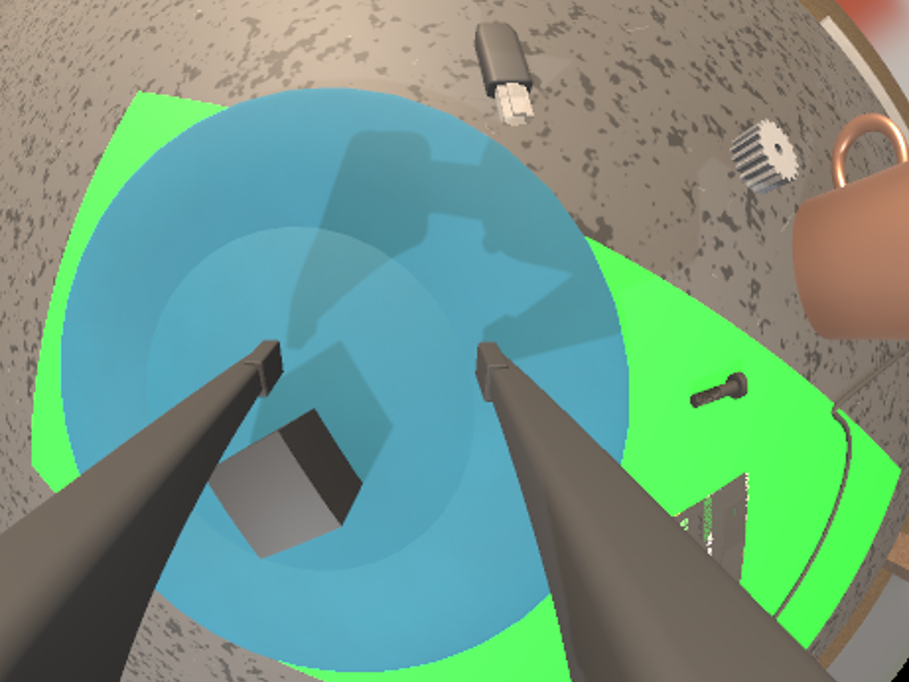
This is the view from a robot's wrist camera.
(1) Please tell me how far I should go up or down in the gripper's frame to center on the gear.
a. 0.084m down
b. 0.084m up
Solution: b.
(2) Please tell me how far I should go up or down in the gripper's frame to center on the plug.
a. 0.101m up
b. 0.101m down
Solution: a.
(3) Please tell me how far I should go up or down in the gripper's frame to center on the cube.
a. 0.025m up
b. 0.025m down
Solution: b.
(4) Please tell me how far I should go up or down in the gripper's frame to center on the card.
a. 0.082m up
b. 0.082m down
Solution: b.
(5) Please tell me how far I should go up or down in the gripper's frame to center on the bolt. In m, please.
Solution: 0.014m down
